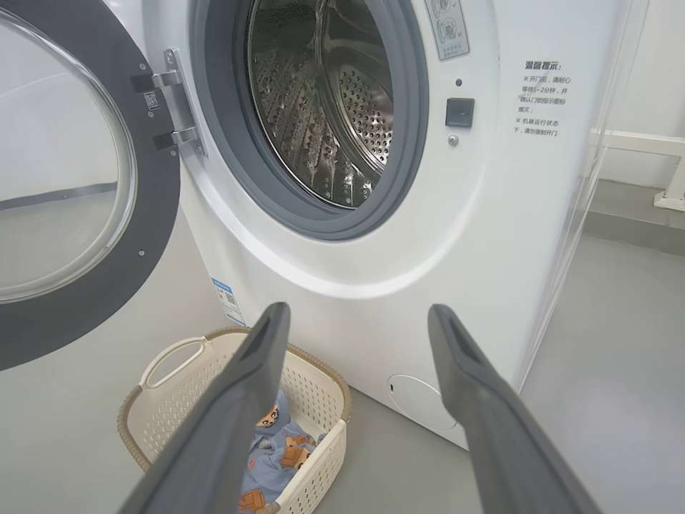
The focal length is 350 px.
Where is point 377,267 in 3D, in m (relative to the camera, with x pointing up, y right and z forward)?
(-0.013, 0.042, 0.424)

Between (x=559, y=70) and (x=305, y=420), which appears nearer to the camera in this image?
(x=559, y=70)

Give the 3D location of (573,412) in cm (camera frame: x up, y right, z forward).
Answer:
(-24.4, 36.3, 52.3)

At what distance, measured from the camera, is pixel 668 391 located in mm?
532

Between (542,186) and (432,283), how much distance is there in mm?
141

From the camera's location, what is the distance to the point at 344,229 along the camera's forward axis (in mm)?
431

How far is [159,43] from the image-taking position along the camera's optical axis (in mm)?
474

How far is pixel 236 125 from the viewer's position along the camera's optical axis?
0.51 m

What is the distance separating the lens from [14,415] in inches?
24.43

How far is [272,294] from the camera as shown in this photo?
0.58m

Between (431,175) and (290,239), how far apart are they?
0.799ft

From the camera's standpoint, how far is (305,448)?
42.0cm

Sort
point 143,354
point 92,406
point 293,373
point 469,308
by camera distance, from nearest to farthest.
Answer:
1. point 469,308
2. point 293,373
3. point 92,406
4. point 143,354

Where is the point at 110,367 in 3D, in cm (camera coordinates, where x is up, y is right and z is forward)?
(-22.7, -47.8, 70.8)

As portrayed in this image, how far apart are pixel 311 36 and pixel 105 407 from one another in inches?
30.89

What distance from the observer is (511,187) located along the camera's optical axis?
271 mm

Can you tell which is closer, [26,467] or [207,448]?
[207,448]

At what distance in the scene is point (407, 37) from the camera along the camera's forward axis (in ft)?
0.94

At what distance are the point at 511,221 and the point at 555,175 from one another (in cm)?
4.7

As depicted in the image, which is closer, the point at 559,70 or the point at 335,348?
the point at 559,70

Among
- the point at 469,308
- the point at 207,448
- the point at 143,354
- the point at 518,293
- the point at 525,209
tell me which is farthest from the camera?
the point at 143,354

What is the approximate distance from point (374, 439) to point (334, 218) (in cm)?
34.2
